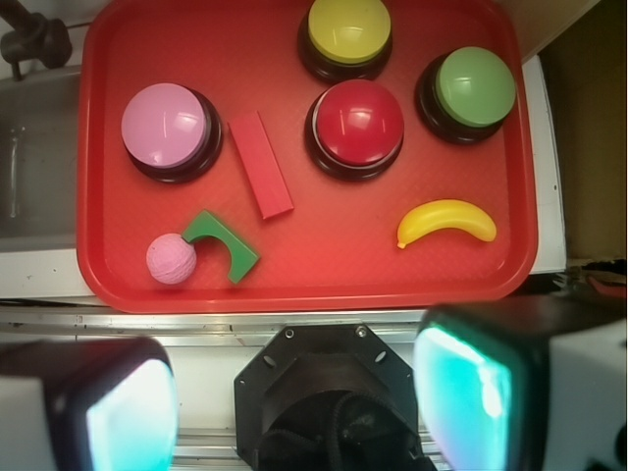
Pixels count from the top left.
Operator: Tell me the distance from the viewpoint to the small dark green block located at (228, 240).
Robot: That's 25.8 centimeters.
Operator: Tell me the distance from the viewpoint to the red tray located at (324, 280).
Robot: That's 28.5 centimeters.
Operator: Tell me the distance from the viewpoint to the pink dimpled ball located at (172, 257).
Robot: That's 25.1 centimeters.
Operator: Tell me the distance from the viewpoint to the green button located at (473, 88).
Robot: That's 26.4 centimeters.
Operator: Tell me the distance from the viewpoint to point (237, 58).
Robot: That's 29.1 centimeters.
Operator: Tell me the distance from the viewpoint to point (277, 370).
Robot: That's 26.0 centimeters.
